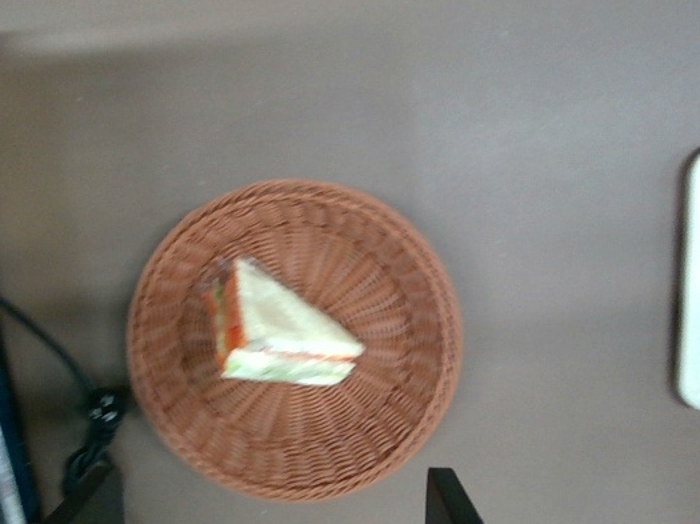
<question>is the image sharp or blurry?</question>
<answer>It's a bit blurry overall, with soft edges and little fine detail.</answer>
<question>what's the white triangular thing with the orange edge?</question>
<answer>a sandwich wedge, maybe a toy</answer>
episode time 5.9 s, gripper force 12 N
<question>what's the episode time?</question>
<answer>5.9 s</answer>
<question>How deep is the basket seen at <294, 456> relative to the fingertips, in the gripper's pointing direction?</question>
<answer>33.1 cm</answer>
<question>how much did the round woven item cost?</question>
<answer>can't tell from the photo</answer>
